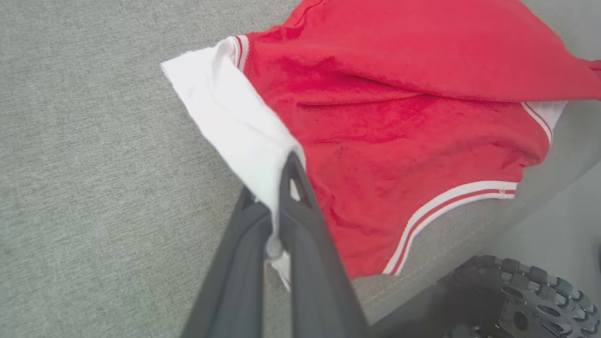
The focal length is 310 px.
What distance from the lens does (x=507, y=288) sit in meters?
0.441

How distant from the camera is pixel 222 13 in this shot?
0.232 m

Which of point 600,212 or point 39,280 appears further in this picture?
point 600,212

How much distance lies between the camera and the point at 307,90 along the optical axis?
228 mm

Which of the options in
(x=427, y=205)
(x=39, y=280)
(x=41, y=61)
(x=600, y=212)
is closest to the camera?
(x=39, y=280)

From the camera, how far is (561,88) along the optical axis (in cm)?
28.3

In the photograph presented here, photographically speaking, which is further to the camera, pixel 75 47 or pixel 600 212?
pixel 600 212

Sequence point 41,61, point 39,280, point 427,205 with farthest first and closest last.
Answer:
point 427,205, point 41,61, point 39,280

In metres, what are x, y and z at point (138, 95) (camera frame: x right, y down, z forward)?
(-0.107, -0.048, 0.197)

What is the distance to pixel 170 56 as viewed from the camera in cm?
21.0

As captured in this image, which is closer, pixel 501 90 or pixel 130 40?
pixel 130 40

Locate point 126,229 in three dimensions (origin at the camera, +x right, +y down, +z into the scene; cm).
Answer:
(-10.1, 3.5, 17.9)

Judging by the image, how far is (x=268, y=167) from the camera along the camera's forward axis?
0.090 m

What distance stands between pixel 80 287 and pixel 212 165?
9.7cm

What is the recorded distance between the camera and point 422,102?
0.856ft

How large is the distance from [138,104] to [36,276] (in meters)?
0.112

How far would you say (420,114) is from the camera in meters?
0.256

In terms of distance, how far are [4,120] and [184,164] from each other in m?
0.109

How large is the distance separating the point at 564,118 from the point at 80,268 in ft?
1.438

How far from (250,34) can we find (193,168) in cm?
10.8

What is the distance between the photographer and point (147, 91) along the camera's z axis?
7.85 inches

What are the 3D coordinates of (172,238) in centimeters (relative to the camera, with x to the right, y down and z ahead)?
(-7.6, 4.1, 18.6)

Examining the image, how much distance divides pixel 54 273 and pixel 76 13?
0.174 meters
